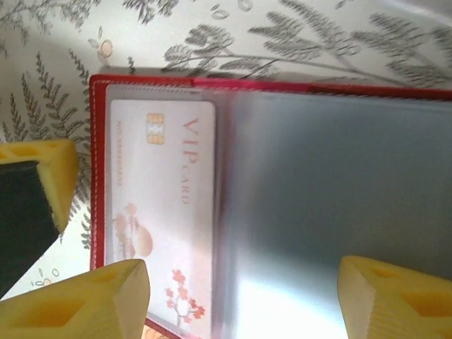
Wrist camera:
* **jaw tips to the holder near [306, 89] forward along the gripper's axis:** 31 millimetres
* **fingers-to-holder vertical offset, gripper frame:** 43 millimetres up
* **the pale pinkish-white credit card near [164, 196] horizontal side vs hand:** left
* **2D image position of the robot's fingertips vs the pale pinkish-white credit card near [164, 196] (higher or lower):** lower
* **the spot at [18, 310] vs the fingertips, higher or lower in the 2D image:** lower
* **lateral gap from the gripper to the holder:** 20 millimetres to the right
